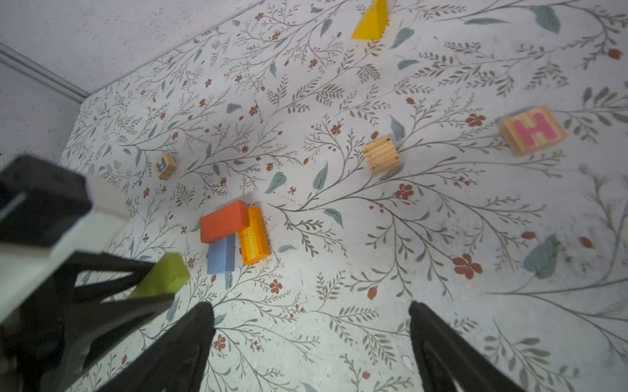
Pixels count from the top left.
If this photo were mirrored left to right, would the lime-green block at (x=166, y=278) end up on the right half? Yes
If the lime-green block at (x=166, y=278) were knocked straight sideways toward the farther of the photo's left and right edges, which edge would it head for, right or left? Right
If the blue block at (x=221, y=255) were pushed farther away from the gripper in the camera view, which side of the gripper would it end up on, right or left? Left
